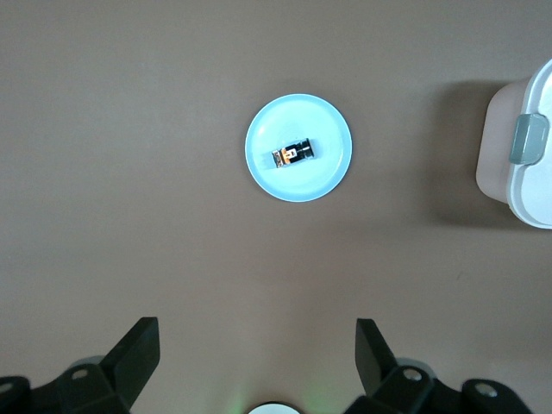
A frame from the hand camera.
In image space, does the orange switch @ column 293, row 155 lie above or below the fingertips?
Above.
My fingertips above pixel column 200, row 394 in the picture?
Yes.
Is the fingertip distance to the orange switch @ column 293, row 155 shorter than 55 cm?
Yes.
